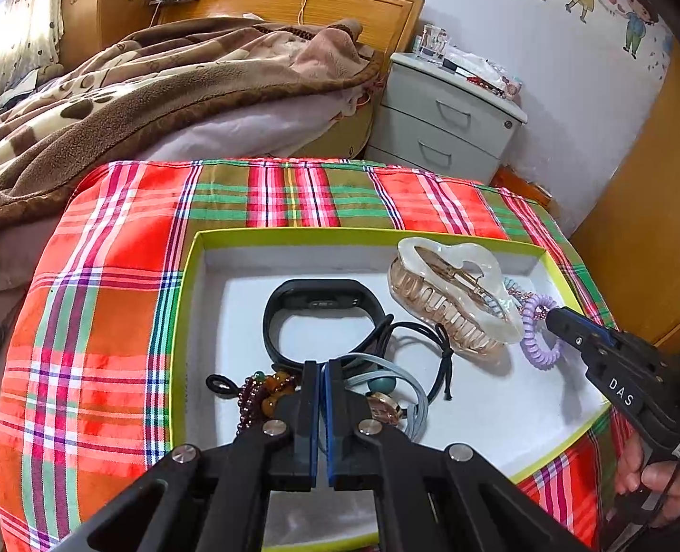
Say whether pixel (119, 111) sits closer to the lens than pixel (203, 395) does. True or false?
false
Hey, which is nearer the camera, pixel (289, 329) or pixel (346, 444)?
pixel (346, 444)
What's the camera depth reading for pixel (141, 349)?
123 millimetres
What's the depth of pixel (529, 404) in this frame?
153 millimetres
